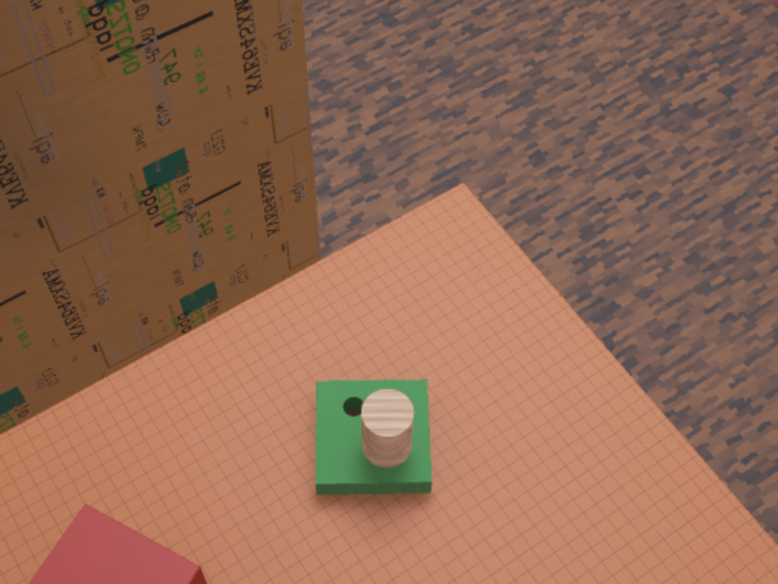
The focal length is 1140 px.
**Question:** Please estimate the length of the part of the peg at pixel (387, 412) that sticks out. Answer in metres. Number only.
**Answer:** 0.063

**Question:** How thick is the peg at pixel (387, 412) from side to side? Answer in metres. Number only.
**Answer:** 0.042

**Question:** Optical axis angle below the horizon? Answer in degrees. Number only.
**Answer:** 59

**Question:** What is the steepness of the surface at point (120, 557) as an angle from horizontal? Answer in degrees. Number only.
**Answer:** 0

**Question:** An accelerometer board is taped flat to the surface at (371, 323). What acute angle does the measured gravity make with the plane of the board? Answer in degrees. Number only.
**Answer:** 90

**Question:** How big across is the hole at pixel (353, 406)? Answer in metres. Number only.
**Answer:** 0.019

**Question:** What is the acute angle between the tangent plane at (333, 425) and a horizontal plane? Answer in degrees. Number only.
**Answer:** 0

